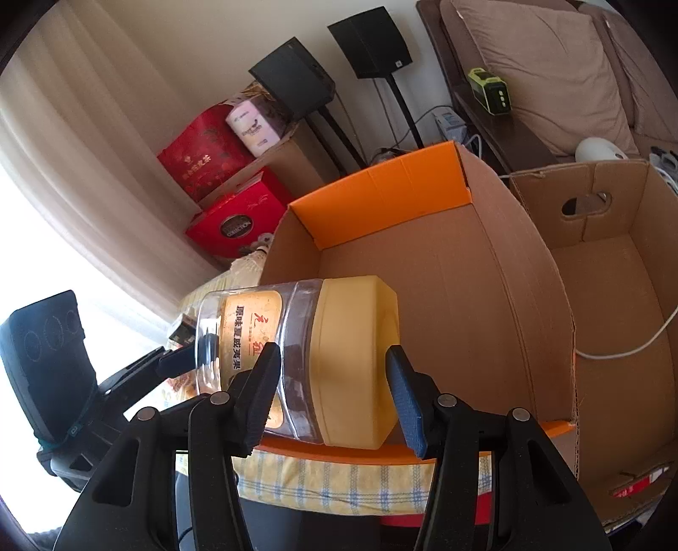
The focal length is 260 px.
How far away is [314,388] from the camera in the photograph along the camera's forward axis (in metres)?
0.12

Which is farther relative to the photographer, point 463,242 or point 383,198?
point 383,198

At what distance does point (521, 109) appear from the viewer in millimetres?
420

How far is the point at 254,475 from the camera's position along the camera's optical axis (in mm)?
233

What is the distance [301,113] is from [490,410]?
781 mm

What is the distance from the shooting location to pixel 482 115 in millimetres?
437

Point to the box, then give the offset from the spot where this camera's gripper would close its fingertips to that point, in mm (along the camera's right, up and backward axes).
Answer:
(423, 262), offset (105, 58, -162)

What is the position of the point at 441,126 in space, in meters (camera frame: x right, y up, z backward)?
(0.354, 0.501, -0.684)

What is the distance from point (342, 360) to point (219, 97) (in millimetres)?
1064

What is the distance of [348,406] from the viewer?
111 mm

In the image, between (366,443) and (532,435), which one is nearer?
(532,435)

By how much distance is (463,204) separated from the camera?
0.30 meters

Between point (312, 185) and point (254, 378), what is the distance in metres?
0.70

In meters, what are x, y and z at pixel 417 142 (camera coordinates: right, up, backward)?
(0.310, 0.507, -0.820)

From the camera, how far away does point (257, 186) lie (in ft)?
1.98

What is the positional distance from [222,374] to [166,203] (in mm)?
726

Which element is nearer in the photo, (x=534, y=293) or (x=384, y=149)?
(x=534, y=293)

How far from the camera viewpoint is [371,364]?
4.31 inches
